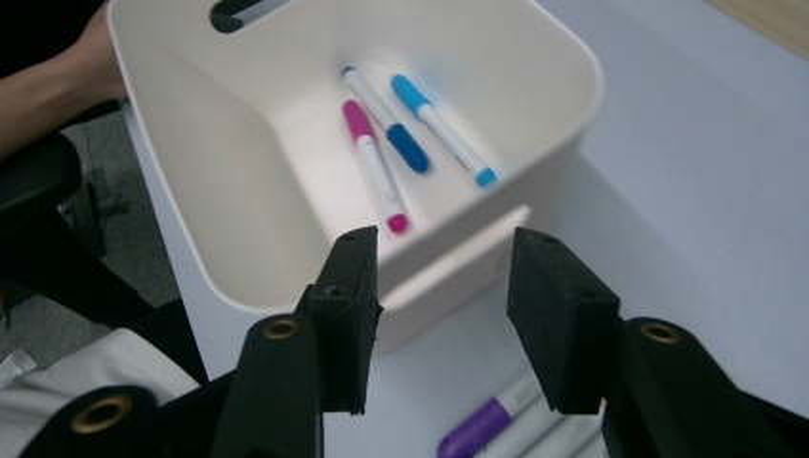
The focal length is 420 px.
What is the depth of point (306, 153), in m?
0.36
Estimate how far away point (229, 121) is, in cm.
33.7
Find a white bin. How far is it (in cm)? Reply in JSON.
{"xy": [239, 94], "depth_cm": 34.9}
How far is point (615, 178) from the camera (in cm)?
30.3
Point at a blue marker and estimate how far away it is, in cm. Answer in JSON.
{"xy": [409, 147], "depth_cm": 32.2}
